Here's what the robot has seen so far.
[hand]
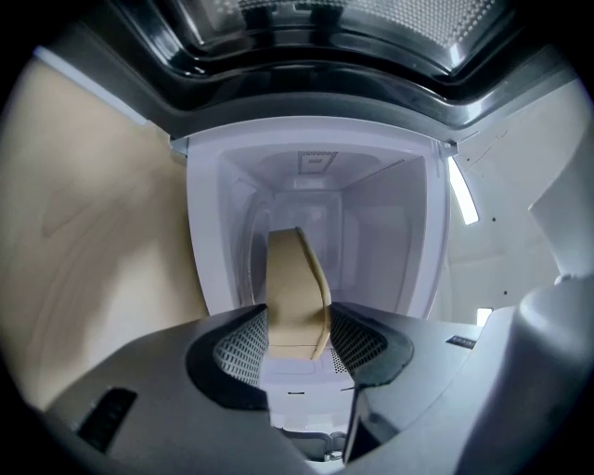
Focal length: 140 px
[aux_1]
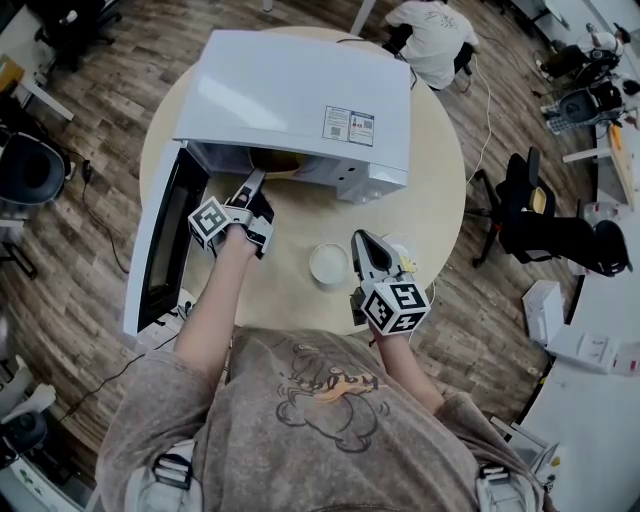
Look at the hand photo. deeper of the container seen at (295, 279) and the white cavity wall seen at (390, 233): The white cavity wall
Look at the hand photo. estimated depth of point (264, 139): 9.1cm
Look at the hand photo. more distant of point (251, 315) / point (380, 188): Point (380, 188)
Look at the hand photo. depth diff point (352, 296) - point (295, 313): 19.5cm
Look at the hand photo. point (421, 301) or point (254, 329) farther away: Point (421, 301)
